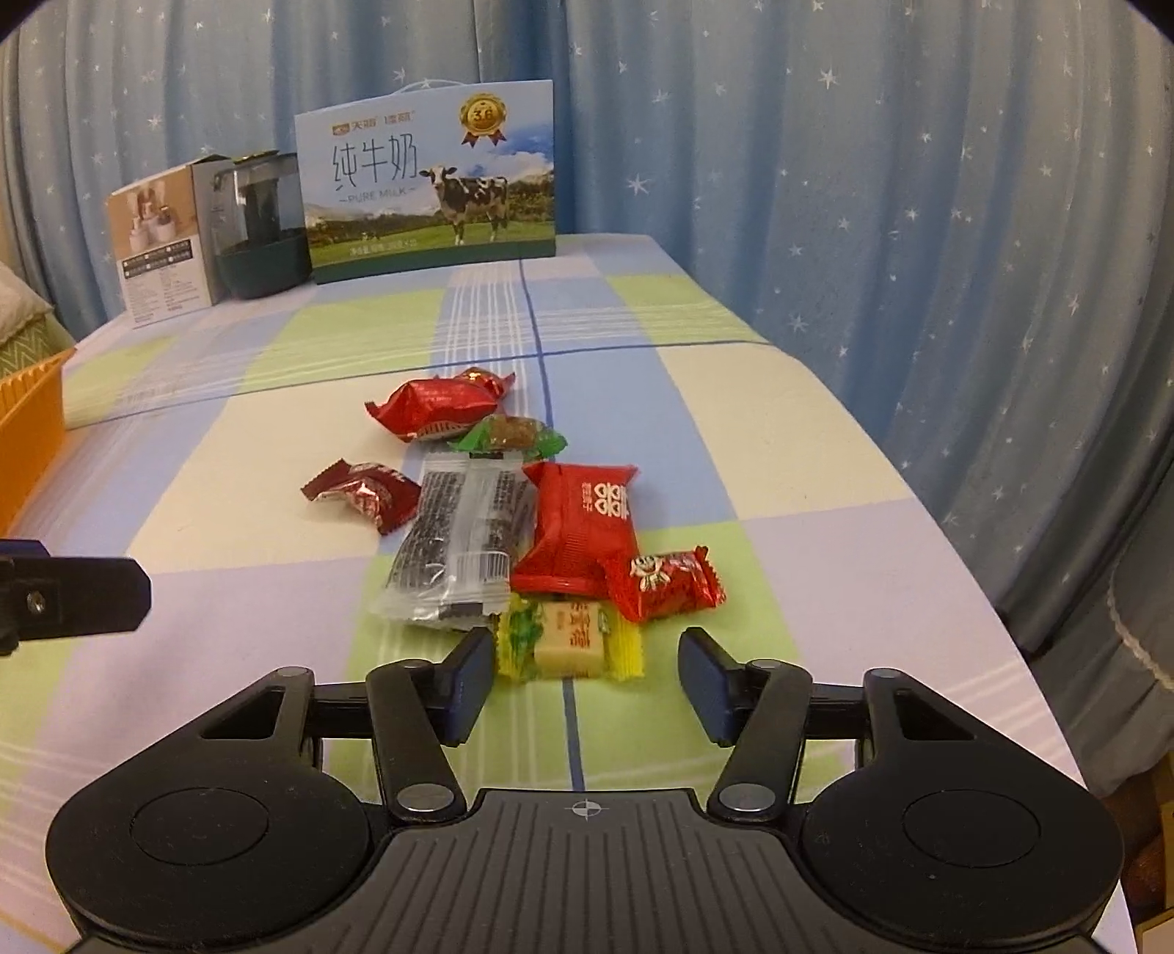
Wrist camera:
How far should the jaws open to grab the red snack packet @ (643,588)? approximately 2.0 centimetres
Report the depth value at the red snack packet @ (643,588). approximately 17.2 centimetres
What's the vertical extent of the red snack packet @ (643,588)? approximately 2.0 centimetres
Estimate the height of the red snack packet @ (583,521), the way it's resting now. approximately 2.2 centimetres
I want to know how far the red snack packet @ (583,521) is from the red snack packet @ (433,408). approximately 9.9 centimetres
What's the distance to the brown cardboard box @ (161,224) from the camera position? approximately 42.8 centimetres
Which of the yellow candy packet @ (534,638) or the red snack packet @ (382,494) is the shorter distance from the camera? the yellow candy packet
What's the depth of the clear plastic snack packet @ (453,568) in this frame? approximately 17.4 centimetres
